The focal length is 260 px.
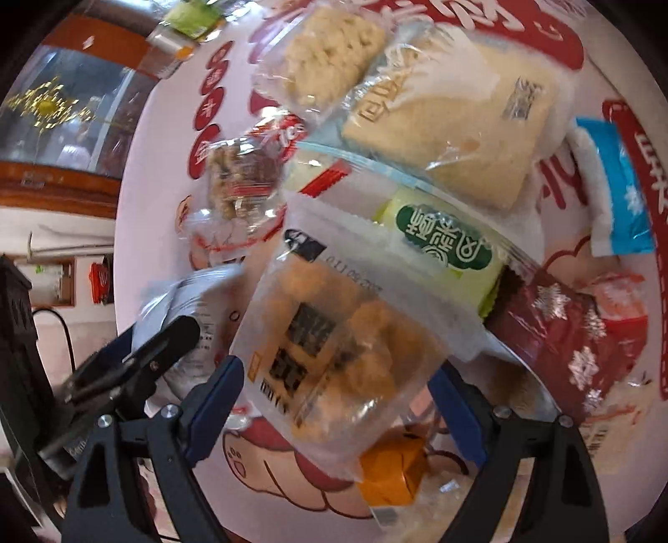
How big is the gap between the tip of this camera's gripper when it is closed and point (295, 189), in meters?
0.096

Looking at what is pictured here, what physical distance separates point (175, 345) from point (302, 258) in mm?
96

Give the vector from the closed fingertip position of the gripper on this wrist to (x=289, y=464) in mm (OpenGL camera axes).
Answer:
(-34, -92, -21)

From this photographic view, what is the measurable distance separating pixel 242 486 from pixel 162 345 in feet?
0.554

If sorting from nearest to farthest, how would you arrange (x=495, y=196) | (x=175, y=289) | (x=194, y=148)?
(x=495, y=196)
(x=175, y=289)
(x=194, y=148)

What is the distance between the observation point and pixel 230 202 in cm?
13.4

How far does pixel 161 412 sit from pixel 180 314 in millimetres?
84

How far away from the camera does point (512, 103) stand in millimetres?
68

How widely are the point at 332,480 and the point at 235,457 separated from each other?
0.097 metres

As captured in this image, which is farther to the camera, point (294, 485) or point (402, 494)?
point (294, 485)

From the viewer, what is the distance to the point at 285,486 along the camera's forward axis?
153 mm

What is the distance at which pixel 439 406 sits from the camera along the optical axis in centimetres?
9.1

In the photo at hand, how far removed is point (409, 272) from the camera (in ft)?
0.286

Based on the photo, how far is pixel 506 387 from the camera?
0.095 meters

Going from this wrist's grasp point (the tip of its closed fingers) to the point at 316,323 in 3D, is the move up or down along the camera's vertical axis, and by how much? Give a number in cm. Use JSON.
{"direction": "up", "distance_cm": 2.3}

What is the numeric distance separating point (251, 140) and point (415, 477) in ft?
0.683

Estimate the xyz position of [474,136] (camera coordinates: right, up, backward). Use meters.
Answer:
(0.056, 0.060, -0.078)

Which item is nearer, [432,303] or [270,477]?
[432,303]

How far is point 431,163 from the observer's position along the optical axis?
0.091 metres

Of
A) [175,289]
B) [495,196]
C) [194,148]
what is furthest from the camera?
[194,148]

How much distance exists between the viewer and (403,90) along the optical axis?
8.3 cm

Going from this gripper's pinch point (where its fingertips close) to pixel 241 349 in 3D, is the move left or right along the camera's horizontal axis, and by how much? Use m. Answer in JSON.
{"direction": "left", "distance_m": 0.046}

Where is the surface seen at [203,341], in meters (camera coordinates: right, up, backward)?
(-0.084, -0.035, -0.147)

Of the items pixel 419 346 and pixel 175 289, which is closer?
pixel 419 346

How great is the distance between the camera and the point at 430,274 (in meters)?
0.090

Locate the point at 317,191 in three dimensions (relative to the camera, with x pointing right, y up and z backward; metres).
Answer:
(-0.010, 0.054, -0.138)

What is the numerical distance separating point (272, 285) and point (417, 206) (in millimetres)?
68
